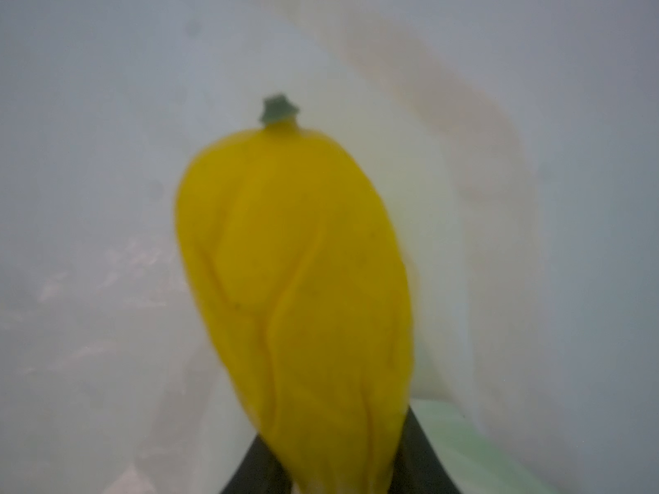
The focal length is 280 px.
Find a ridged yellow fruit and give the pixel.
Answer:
(294, 278)

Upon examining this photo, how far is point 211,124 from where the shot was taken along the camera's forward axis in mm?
158

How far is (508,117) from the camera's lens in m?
0.196

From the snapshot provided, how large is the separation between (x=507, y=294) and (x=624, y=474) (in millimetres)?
136

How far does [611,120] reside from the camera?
0.701 feet

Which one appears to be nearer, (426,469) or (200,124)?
(426,469)

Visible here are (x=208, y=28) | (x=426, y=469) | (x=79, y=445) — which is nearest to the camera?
(x=426, y=469)

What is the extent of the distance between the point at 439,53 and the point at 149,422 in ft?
0.897

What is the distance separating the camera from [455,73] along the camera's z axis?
0.193m

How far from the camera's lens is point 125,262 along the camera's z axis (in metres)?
0.144

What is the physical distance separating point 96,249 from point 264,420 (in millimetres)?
115

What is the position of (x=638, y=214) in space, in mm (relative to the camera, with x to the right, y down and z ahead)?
(239, -24, 206)

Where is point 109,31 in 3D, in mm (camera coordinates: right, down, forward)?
(-123, -113, 155)

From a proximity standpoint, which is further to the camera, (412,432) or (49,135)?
(49,135)

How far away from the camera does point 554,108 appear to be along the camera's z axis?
0.205m

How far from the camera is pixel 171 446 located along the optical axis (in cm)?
13.9

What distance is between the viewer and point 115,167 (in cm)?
14.8

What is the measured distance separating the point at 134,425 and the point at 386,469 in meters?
0.131
